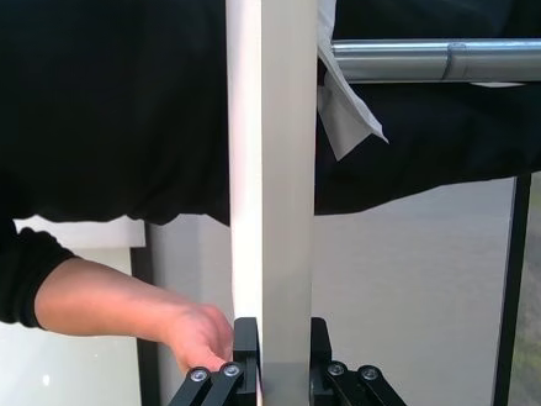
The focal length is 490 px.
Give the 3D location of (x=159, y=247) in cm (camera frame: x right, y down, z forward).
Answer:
(-28.2, 11.3, 121.8)

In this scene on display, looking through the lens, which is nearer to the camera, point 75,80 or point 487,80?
point 487,80

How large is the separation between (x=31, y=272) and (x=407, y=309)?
41.54 inches

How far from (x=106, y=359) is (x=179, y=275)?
30.6cm

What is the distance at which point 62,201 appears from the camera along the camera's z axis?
559mm

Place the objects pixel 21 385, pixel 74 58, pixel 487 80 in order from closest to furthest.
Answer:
1. pixel 487 80
2. pixel 74 58
3. pixel 21 385

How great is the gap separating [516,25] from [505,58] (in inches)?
14.65

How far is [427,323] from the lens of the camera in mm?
1359

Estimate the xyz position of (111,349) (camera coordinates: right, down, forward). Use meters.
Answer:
(-0.423, 0.390, 1.260)

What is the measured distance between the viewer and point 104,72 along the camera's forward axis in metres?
0.506

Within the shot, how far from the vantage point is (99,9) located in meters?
0.500

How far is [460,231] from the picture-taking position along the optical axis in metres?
1.313

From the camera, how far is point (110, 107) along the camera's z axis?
0.517 meters

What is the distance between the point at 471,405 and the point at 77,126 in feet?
4.570

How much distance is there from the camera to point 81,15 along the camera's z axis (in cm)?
49.2

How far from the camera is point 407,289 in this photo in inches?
52.36

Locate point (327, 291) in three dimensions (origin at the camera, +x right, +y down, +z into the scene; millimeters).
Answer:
(151, 238, 1303)

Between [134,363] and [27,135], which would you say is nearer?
[27,135]

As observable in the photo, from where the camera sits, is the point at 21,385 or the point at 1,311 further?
the point at 21,385

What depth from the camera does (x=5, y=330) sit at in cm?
120.9

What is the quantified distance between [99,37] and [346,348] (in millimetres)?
1095

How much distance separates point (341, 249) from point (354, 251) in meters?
0.034

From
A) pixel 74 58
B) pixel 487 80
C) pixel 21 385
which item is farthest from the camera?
pixel 21 385
